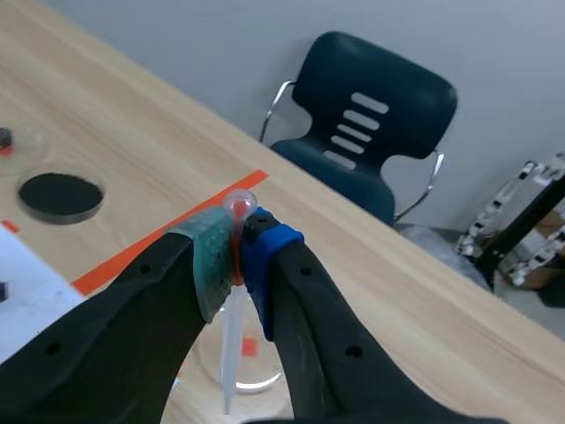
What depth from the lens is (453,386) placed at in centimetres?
43.7

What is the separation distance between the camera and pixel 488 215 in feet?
5.65

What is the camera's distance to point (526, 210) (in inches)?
64.05

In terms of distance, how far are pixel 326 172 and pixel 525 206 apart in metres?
0.98

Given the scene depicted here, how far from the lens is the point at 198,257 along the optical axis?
0.340ft

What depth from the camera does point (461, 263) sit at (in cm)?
171.0

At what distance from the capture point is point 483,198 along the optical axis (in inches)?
66.94

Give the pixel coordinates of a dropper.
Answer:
(231, 350)

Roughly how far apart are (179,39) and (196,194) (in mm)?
795

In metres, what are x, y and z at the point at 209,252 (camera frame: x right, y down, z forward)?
(-0.020, 0.011, 0.109)

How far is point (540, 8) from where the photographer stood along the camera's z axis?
1138 mm

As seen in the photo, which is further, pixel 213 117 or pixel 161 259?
pixel 213 117

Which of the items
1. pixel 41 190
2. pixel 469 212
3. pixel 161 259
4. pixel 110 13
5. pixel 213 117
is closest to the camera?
pixel 161 259

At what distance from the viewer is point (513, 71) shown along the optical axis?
1.27 m

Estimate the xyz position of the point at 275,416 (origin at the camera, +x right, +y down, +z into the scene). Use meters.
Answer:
(-0.006, 0.179, 0.347)

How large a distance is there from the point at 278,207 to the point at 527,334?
38.1cm

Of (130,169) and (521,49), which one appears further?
(521,49)

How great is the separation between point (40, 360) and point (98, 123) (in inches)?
22.38
